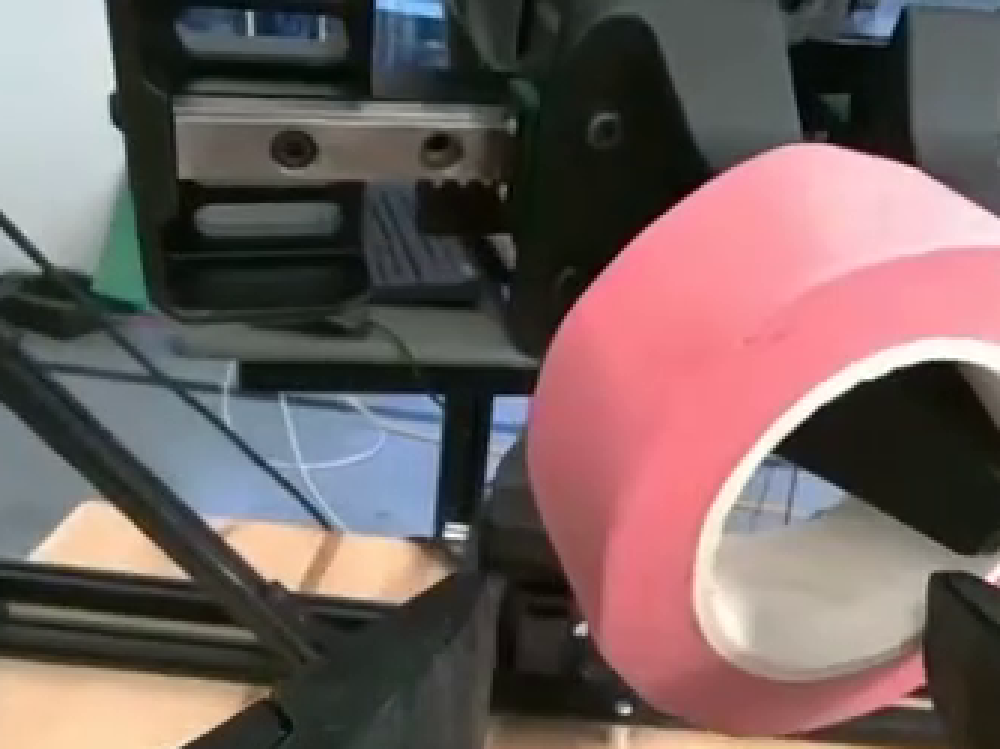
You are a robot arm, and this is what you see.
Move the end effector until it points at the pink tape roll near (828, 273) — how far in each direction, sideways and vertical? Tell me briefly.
Translate 0.006 meters right and 0.040 meters up.

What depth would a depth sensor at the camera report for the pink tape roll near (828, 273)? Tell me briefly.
The pink tape roll near (828, 273) sits about 0.080 meters away.

